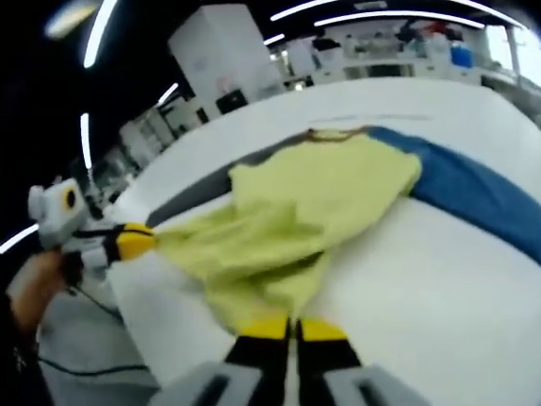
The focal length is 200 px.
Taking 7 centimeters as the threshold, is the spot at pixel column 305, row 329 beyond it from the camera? yep
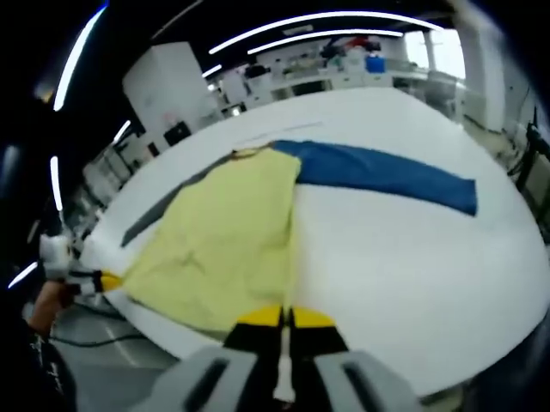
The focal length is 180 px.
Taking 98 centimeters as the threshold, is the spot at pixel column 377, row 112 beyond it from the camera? nope
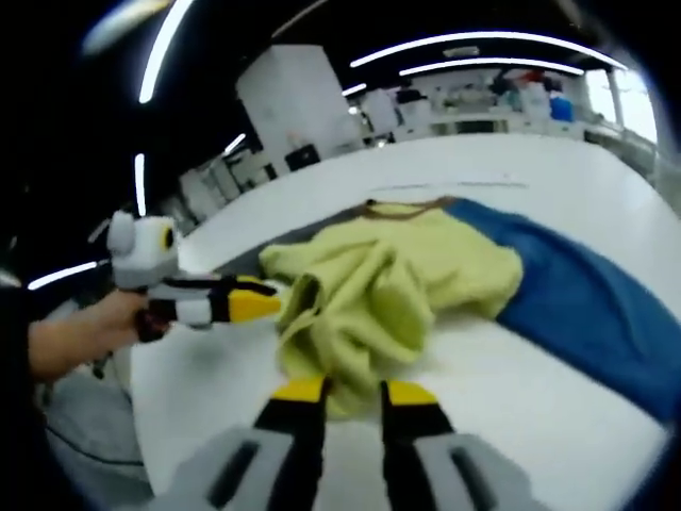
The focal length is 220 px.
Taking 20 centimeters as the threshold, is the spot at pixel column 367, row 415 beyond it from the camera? nope
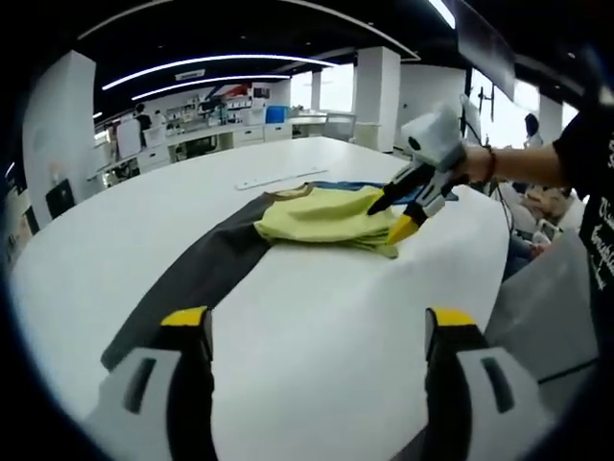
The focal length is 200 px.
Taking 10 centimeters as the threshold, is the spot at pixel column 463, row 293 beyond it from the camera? yep
